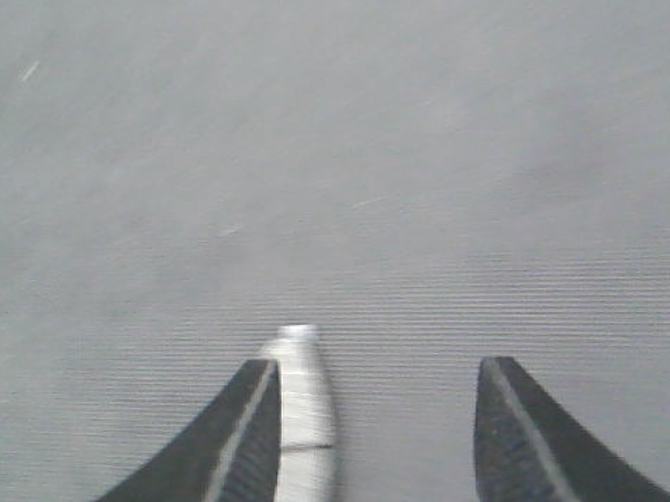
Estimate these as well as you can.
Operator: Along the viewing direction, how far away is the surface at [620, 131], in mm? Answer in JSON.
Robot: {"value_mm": 334}
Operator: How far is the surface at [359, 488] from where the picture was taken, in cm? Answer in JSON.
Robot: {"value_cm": 30.7}
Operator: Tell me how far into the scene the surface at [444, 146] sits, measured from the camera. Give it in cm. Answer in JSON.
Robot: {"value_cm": 35.6}
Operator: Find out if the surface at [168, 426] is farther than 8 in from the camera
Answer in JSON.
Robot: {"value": true}
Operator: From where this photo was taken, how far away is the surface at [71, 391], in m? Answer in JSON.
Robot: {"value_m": 0.361}
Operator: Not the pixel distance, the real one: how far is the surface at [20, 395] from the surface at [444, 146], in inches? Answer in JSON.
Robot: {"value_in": 9.9}
